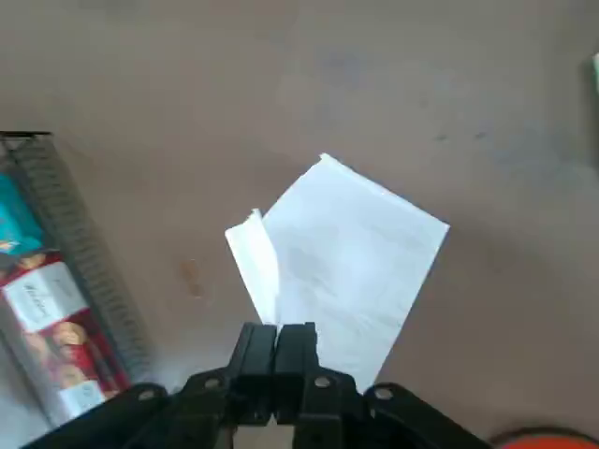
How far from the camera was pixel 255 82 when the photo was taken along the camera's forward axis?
1.287ft

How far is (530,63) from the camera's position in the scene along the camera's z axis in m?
0.323

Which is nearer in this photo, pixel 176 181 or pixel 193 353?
pixel 176 181

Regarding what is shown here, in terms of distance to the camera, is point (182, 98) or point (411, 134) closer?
point (411, 134)

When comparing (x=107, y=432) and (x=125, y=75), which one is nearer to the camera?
(x=107, y=432)

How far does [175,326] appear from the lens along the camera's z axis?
1.630 feet

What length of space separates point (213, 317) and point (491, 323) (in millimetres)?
332

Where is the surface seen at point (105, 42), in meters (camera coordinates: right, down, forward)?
(-0.236, -0.222, 0.429)

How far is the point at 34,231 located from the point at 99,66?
24.4cm

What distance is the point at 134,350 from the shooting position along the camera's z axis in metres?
0.521

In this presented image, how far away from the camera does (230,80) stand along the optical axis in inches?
15.72

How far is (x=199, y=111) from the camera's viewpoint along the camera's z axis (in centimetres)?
41.7

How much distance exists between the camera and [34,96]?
47.3 centimetres

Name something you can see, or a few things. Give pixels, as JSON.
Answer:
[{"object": "tissue", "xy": [346, 262]}]

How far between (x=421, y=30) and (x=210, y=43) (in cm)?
22.2

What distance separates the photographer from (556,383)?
0.380 metres

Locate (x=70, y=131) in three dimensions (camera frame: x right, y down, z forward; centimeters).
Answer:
(-30.4, -12.7, 47.0)
